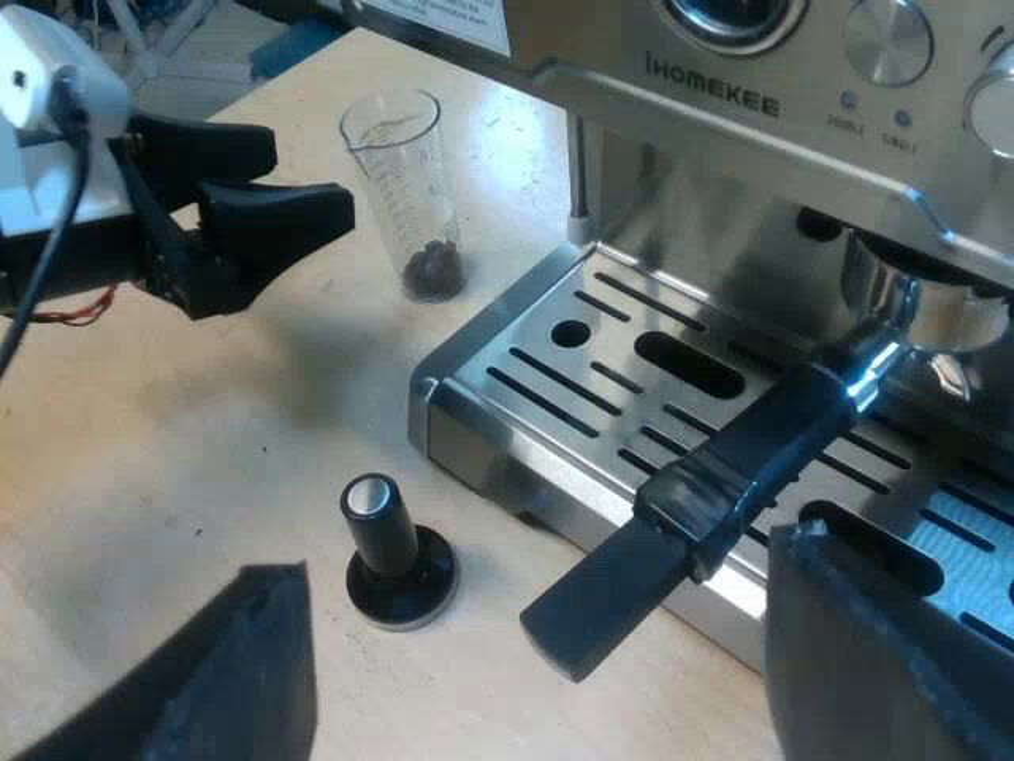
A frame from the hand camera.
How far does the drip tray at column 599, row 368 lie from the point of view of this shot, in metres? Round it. 0.44 metres
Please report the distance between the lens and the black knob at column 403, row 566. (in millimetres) 421 millimetres
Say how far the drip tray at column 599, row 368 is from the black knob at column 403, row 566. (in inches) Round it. 5 inches
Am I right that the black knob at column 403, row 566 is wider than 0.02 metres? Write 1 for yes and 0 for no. 1
